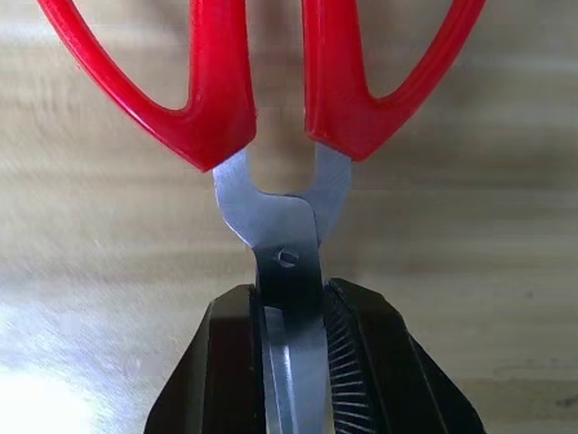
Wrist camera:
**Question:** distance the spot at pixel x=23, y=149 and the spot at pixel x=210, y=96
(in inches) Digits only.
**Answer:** 2.2

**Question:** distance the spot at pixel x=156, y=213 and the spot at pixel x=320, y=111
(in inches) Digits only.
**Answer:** 2.0

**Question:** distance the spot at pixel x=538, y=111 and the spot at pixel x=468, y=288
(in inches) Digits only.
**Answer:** 1.9

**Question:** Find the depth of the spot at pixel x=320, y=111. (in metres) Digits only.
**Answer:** 0.094

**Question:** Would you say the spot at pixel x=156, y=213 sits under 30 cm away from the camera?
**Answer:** yes

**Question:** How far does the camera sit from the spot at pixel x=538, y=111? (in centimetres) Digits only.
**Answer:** 13.9

